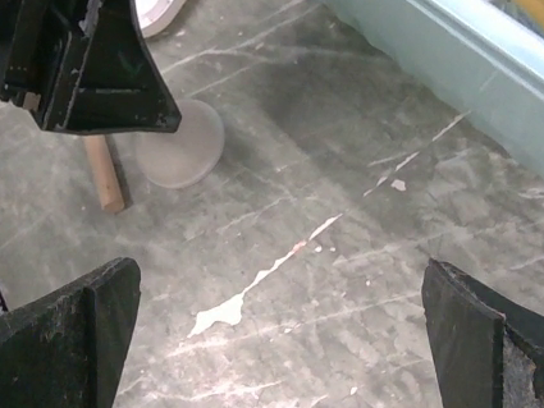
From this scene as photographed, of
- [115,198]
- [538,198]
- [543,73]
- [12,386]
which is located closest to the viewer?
[12,386]

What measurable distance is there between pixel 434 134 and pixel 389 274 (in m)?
0.088

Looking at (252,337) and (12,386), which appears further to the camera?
(252,337)

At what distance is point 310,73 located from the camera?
1.206ft

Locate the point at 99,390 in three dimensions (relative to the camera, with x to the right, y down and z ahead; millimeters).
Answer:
(-37, 41, 123)

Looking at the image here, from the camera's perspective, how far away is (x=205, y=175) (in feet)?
1.212

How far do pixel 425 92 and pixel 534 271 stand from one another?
0.124 meters

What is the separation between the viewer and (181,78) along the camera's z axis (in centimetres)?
40.3

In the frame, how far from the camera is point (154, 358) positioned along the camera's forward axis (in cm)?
34.0

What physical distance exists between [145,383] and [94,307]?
9.26 inches

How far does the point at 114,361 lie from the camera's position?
133 mm

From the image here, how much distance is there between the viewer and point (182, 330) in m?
0.339

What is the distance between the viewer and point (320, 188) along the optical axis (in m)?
0.339

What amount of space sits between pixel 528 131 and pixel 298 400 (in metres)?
0.182

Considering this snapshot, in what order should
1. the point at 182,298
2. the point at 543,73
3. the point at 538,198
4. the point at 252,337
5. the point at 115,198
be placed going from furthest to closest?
1. the point at 115,198
2. the point at 182,298
3. the point at 252,337
4. the point at 538,198
5. the point at 543,73

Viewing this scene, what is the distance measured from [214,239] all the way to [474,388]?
0.852ft

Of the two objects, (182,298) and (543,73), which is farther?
(182,298)

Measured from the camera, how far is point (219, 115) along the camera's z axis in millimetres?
381

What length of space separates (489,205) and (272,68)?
0.171 metres

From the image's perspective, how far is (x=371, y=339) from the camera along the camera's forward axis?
0.300 meters

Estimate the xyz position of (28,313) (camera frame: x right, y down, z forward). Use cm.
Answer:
(-4.4, 2.0, 10.4)

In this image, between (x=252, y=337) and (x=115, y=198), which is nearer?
(x=252, y=337)

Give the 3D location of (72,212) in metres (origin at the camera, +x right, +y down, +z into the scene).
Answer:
(-0.139, 0.006, 0.396)
